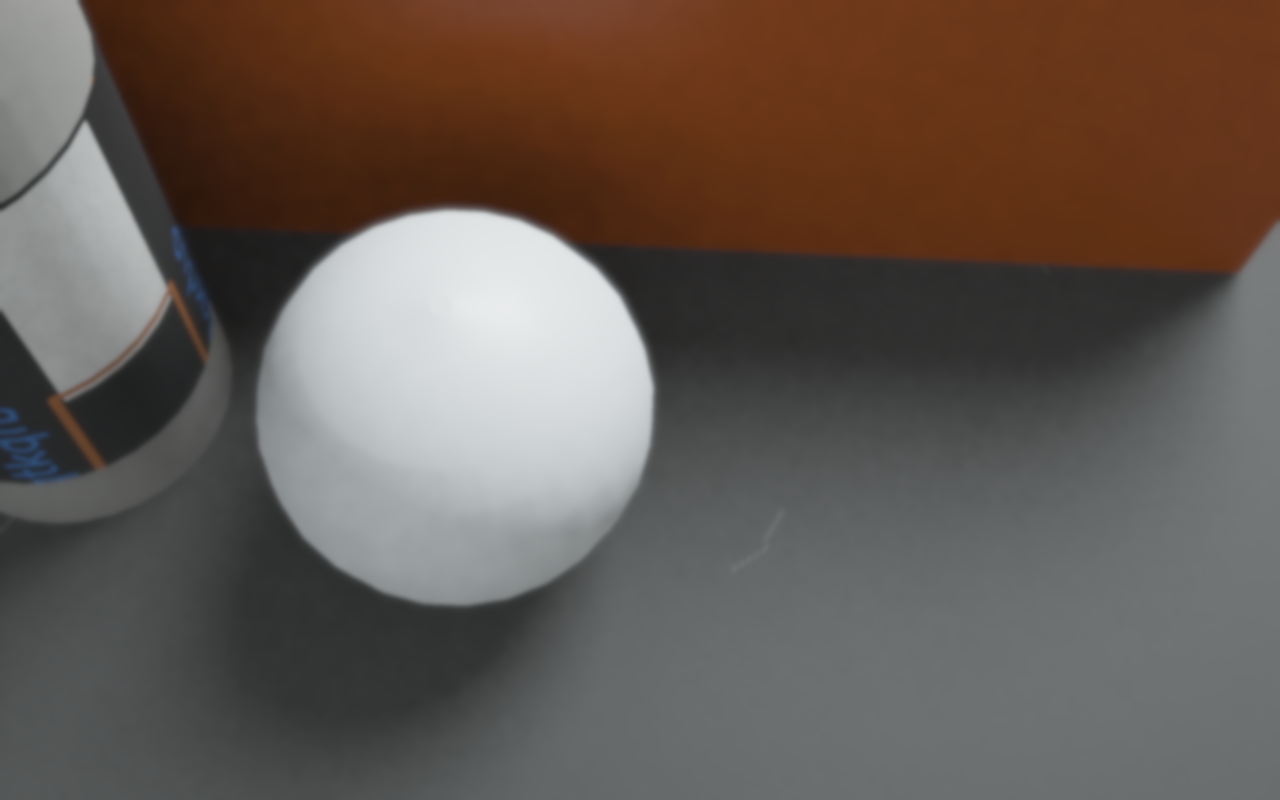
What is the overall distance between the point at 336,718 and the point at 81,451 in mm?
55

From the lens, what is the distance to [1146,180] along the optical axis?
23.3cm

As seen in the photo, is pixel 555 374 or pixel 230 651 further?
pixel 230 651

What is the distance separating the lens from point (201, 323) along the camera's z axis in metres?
0.219

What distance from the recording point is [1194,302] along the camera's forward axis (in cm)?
25.3

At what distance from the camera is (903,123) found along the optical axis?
222mm

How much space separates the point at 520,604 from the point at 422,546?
4.1cm

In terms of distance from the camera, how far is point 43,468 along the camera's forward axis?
0.208 m

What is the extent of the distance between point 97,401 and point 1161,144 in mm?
167

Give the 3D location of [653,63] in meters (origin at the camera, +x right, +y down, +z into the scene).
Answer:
(0.002, -0.050, 0.211)

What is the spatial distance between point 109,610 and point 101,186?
0.074 m

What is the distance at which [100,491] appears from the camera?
0.718 feet

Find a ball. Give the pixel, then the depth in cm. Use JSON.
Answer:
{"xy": [454, 408], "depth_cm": 17.7}

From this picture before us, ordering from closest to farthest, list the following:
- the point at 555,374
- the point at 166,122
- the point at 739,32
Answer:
the point at 555,374 → the point at 739,32 → the point at 166,122

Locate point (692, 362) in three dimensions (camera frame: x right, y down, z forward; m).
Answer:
(0.009, -0.006, 0.243)

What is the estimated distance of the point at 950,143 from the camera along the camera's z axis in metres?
0.226

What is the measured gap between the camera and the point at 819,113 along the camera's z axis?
0.220 m

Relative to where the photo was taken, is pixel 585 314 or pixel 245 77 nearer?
pixel 585 314
